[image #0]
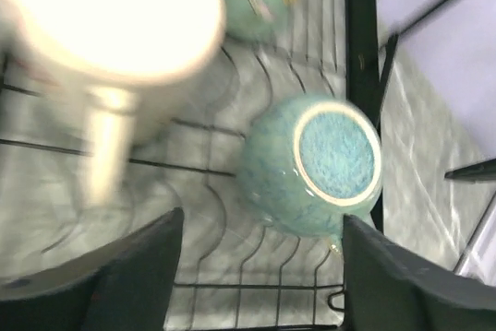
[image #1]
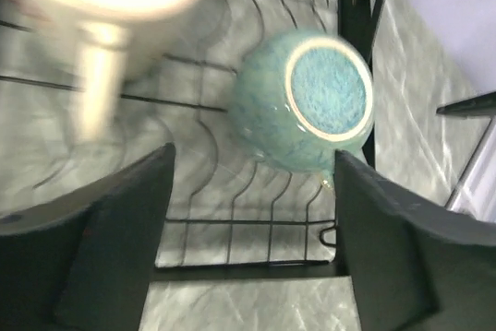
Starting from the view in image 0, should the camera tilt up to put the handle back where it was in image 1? no
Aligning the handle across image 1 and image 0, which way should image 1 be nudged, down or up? down
